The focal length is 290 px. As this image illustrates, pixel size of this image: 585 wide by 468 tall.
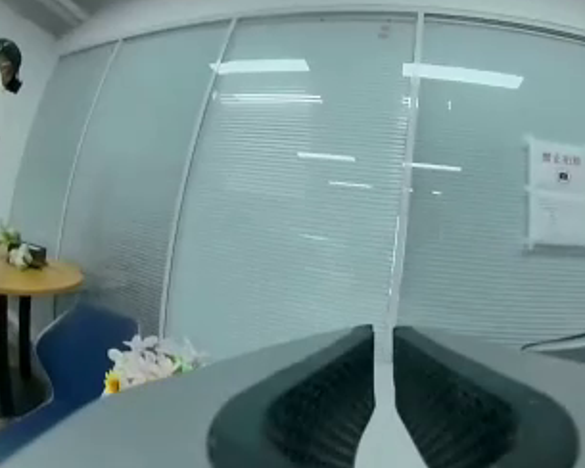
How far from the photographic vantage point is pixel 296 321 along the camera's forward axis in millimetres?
1381

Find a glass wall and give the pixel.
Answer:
(399, 188)

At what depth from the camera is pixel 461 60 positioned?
111.6cm

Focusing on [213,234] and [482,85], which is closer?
[482,85]

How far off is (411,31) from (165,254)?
1845mm

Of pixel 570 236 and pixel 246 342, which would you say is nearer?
pixel 570 236

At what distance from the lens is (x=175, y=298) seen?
1.66m

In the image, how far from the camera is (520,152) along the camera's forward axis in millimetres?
1008

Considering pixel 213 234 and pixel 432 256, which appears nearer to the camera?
pixel 432 256

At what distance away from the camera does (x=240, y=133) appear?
1558mm

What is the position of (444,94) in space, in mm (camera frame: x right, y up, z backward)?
(704, 668, -1149)

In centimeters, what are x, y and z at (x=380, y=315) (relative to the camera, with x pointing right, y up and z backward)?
(36.8, -36.7, -123.0)

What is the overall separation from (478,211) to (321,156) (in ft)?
2.58

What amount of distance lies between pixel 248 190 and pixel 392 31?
1158 millimetres

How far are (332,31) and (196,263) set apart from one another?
4.868ft

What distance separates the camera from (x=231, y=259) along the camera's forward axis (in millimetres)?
1531

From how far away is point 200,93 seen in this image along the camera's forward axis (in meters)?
1.71

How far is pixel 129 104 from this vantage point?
2.00 m
